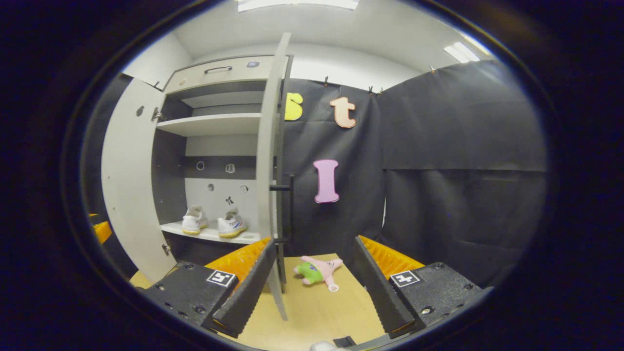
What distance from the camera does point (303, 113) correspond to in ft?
3.25

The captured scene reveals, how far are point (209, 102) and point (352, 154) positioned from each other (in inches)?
37.40

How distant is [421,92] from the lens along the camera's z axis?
0.61 meters

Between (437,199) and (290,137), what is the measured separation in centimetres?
98.3

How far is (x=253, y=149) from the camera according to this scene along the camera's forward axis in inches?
26.28

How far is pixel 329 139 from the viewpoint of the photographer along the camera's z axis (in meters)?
1.02

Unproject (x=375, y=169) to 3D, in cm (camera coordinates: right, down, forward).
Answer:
(44.7, -8.1, 105.3)

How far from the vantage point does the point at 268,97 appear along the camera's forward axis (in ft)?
1.15

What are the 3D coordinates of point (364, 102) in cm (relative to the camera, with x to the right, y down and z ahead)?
(41.1, -69.5, 105.5)

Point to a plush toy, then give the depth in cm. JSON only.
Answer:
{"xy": [319, 270], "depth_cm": 62.6}

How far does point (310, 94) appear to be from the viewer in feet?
3.26

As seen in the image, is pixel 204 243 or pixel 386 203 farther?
pixel 386 203

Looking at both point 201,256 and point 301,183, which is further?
point 301,183

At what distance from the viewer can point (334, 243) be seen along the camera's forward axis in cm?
104.1

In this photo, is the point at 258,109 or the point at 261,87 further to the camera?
the point at 258,109

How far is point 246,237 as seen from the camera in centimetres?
47.9

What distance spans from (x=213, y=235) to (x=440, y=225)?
1.05 meters

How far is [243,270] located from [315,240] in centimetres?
102.1
